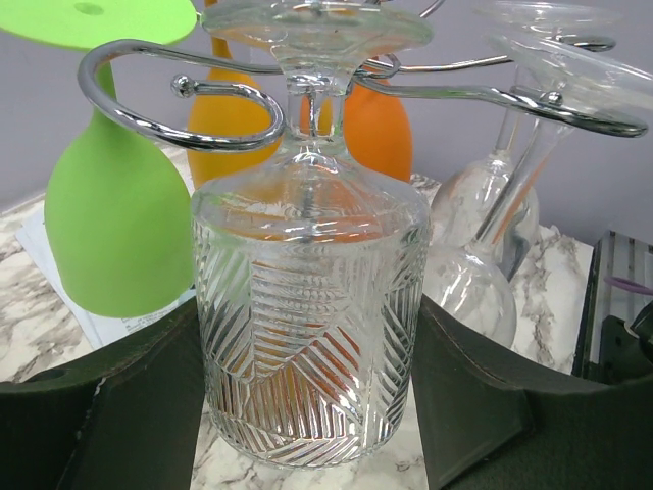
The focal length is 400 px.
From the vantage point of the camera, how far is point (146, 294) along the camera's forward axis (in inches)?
8.53

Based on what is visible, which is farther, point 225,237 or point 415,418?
point 415,418

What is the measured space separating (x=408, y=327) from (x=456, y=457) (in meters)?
0.035

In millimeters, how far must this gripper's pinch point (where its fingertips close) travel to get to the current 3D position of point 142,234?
102

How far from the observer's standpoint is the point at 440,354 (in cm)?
10.2

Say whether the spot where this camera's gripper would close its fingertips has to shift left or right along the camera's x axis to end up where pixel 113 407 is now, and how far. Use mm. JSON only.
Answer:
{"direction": "left", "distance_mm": 34}

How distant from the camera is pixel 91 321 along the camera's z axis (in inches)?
16.62

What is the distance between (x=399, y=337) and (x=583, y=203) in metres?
0.689

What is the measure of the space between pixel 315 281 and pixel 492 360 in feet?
0.137

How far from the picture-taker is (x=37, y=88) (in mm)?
514

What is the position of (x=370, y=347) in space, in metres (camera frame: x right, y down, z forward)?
(0.011, 0.025, 0.104)

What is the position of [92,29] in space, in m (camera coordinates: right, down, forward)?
(-0.081, -0.075, 0.134)

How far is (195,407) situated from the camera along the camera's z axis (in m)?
0.121

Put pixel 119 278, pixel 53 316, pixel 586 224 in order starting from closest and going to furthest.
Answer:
pixel 119 278 < pixel 53 316 < pixel 586 224

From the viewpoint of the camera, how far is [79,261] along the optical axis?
19.4 cm

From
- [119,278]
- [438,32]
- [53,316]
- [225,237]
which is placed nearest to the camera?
[225,237]

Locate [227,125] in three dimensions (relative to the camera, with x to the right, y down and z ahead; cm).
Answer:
(-7.0, -8.5, 27.2)

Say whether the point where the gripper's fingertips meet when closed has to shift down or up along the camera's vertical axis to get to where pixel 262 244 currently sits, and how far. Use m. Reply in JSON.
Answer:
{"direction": "up", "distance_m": 0.020}

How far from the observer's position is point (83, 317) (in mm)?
425

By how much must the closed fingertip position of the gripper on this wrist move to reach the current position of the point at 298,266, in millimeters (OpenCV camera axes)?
(0, -15, -57)

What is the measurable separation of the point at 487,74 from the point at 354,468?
1.935 ft

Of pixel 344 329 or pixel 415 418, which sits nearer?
pixel 344 329

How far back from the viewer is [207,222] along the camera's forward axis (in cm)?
9.7

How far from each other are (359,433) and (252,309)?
0.048 meters

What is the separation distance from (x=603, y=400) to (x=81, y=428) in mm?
76

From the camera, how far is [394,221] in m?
0.097

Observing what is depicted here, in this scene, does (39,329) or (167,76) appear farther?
(167,76)
